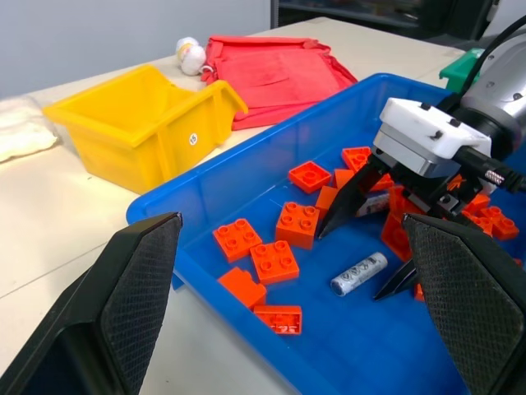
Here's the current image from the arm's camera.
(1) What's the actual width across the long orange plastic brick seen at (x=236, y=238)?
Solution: 1.1 inches
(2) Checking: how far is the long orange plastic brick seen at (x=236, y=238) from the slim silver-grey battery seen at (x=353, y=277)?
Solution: 3.6 inches
